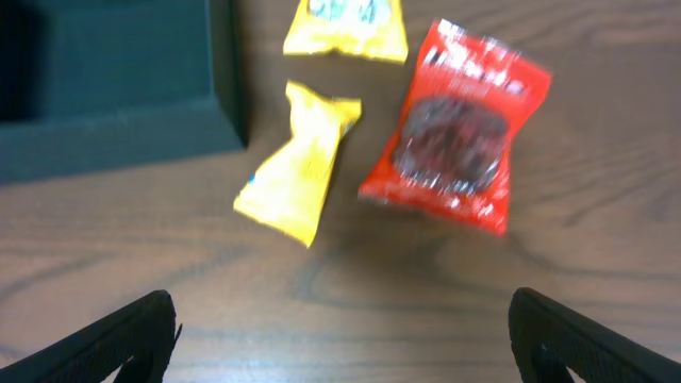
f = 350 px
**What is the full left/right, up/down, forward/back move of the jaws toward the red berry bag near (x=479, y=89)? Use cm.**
right by 11.5 centimetres, up by 2.9 centimetres, forward by 22.0 centimetres

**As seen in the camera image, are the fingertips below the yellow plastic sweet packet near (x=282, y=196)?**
yes

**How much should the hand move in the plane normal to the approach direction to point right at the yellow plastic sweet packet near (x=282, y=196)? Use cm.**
left by 4.3 centimetres, down by 4.2 centimetres

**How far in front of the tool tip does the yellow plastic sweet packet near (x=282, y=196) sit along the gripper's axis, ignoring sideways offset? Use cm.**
16.5 centimetres

